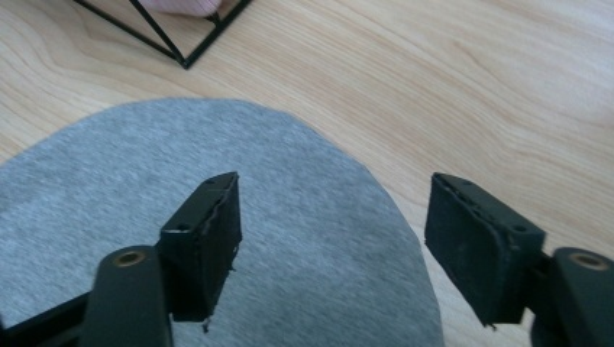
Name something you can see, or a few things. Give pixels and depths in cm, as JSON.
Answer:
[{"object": "grey hat", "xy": [109, 174], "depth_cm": 15.3}]

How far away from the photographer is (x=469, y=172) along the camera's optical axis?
15.5cm

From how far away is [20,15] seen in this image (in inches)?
7.70

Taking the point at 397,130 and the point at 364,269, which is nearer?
the point at 364,269

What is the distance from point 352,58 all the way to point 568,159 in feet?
0.400

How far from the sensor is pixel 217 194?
85 mm

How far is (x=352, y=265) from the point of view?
0.444 ft

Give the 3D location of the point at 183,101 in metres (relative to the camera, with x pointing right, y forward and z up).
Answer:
(-0.065, 0.165, 0.037)

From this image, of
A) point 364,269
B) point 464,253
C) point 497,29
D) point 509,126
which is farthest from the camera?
point 497,29

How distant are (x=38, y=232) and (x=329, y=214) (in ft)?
0.447

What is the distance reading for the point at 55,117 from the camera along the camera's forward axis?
0.559 ft

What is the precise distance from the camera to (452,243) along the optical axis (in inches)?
3.23

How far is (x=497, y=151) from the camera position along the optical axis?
158 mm

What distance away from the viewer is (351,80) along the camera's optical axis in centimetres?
17.3

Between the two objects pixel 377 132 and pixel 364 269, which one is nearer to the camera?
pixel 364 269

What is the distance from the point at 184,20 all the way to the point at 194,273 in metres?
0.176

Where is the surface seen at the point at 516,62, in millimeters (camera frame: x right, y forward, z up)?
(118, 175, 62)

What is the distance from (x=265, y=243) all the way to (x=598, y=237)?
0.499 ft
